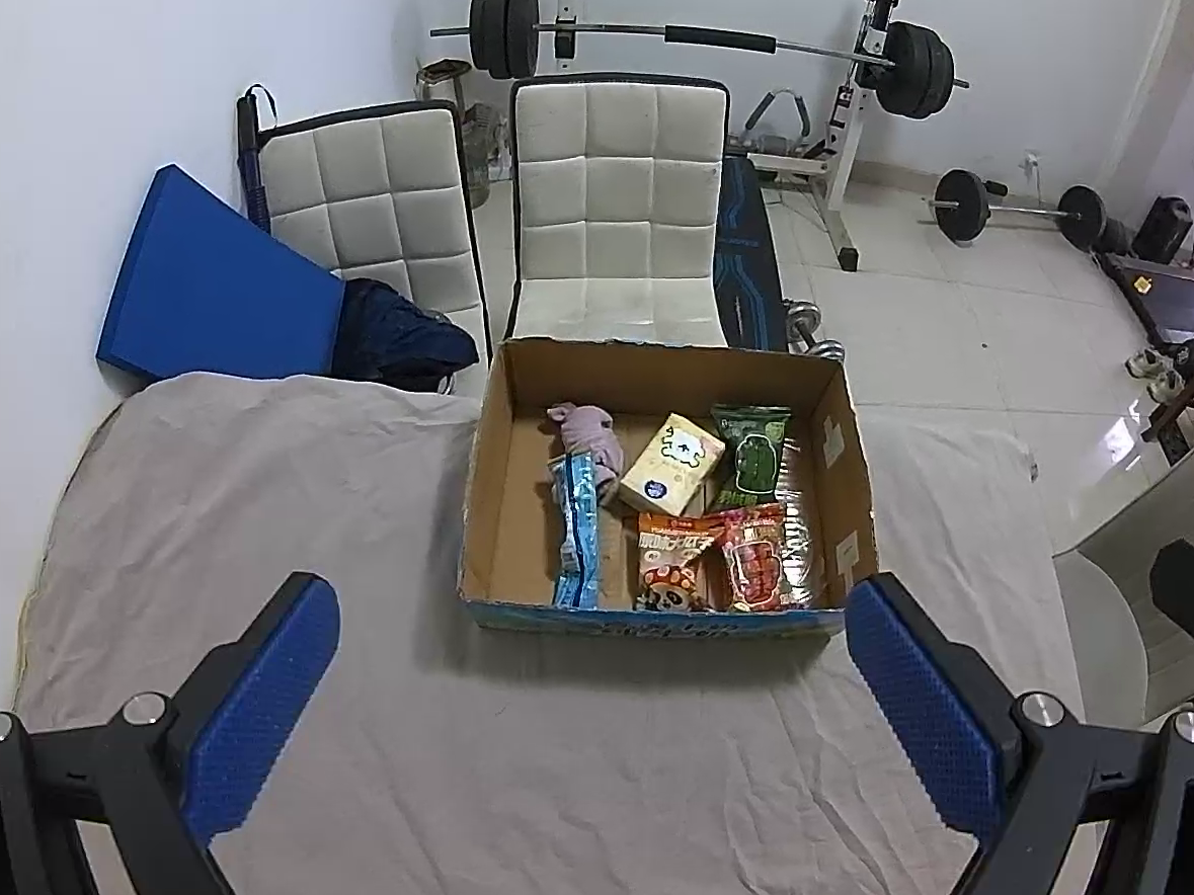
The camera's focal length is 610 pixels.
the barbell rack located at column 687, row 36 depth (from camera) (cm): 176.1
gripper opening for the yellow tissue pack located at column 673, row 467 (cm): 7.5
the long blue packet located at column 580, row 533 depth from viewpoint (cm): 57.3
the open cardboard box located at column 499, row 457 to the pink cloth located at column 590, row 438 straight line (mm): 98
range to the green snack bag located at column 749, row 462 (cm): 59.8
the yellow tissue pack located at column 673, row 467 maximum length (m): 0.108
